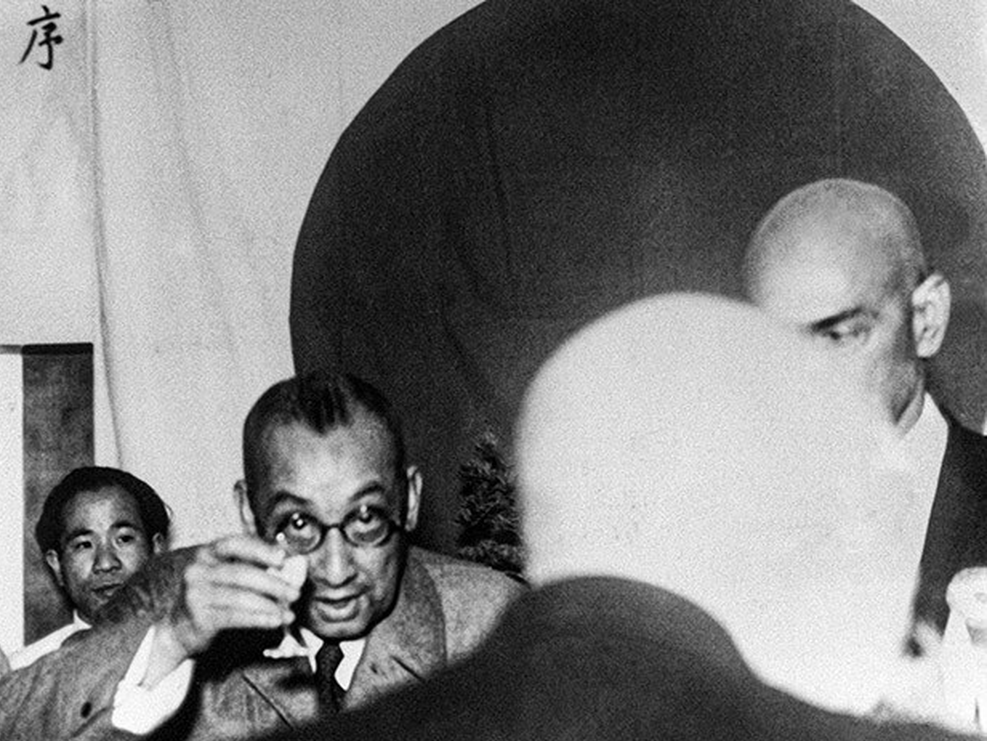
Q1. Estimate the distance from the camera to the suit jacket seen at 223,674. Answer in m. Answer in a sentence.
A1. The depth is 2.20 meters.

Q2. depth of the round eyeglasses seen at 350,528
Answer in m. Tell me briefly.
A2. Looks like 2.17 meters.

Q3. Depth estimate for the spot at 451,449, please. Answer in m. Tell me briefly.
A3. Roughly 2.28 meters.

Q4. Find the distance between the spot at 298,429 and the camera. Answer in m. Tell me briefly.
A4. About 2.24 meters from the camera.

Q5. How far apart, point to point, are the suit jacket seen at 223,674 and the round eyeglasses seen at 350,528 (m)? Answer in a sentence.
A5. I get 0.18 meters.

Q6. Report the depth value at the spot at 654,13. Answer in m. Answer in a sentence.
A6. Its depth is about 2.32 meters.

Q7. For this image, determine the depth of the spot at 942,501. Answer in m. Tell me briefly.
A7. About 2.20 meters.

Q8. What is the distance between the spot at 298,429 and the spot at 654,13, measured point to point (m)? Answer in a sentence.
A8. It comes to 0.54 meters.

